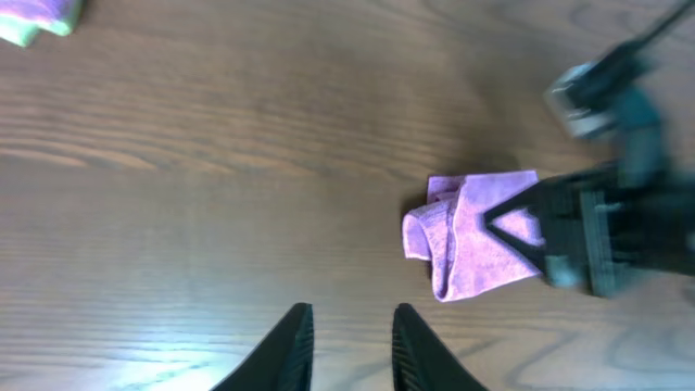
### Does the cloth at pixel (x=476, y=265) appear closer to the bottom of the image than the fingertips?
no

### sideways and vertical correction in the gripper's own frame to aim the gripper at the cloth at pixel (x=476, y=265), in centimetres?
13.4cm to the right, 15.9cm down

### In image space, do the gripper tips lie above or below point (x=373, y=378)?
above

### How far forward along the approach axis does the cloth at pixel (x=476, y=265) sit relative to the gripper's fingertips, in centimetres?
23.5cm

